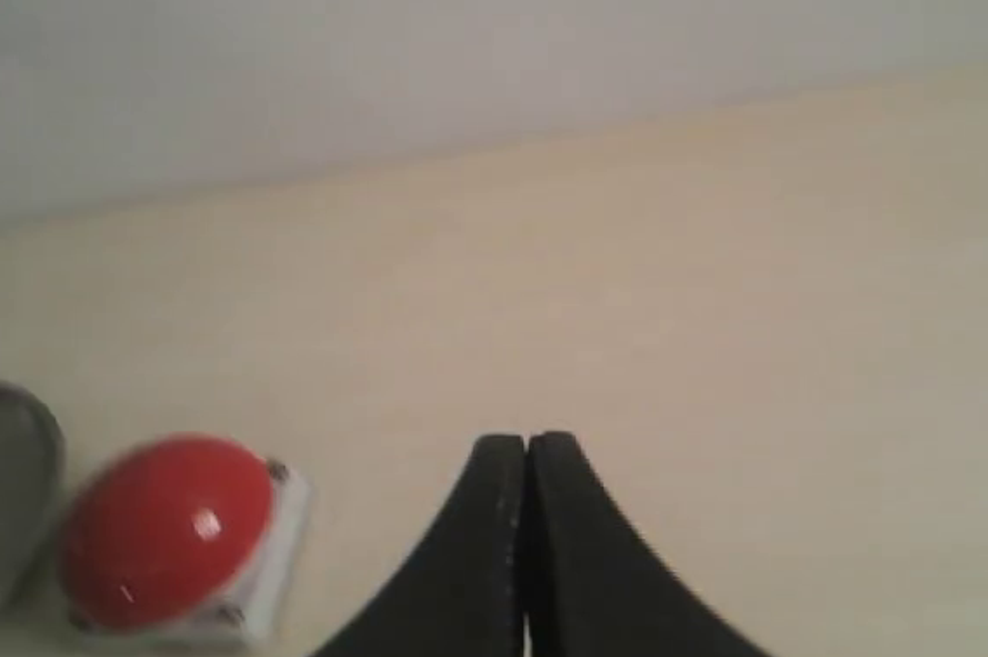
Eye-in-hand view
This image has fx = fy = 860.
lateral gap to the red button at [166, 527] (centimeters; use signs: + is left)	+14
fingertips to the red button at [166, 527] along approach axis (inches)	8
